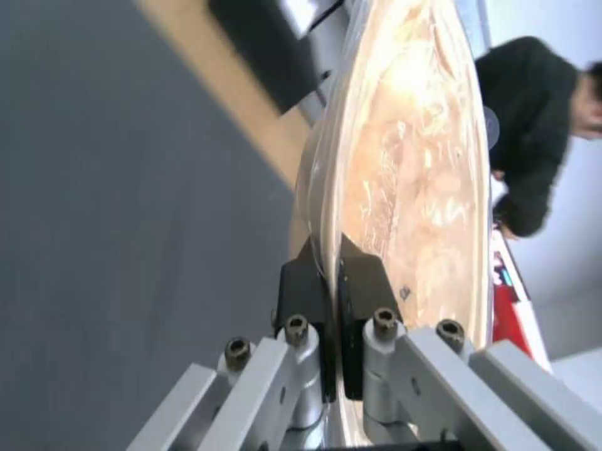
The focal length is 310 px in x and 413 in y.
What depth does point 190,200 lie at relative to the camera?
31.3 centimetres

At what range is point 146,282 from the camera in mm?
241

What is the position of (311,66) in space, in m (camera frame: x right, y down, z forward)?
(0.020, -0.228, 0.558)

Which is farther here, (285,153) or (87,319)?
(285,153)

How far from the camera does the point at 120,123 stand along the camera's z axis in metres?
0.265

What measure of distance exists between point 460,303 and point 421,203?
51 millimetres

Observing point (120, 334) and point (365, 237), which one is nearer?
point (365, 237)

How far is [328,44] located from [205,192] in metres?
2.760

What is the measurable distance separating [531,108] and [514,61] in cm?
12.8

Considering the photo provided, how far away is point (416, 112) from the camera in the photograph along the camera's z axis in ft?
0.597

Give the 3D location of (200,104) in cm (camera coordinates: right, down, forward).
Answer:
(-12.7, -11.9, 38.0)

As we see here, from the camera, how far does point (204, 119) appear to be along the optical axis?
0.376m

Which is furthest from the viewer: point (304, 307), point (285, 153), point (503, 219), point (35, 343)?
point (503, 219)

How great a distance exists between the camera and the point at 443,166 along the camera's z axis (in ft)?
0.609

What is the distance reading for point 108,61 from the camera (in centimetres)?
27.3

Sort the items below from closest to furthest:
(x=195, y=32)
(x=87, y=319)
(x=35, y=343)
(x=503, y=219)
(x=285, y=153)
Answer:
(x=35, y=343)
(x=87, y=319)
(x=195, y=32)
(x=285, y=153)
(x=503, y=219)

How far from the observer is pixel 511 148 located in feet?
3.264

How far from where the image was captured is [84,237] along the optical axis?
210 mm

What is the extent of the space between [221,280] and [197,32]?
279 mm

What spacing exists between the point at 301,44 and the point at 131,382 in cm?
47.8

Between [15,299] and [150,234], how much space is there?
9.9 centimetres

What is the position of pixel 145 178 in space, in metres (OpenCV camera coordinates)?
(-0.140, -0.036, 0.271)

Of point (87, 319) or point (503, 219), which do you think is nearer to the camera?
point (87, 319)
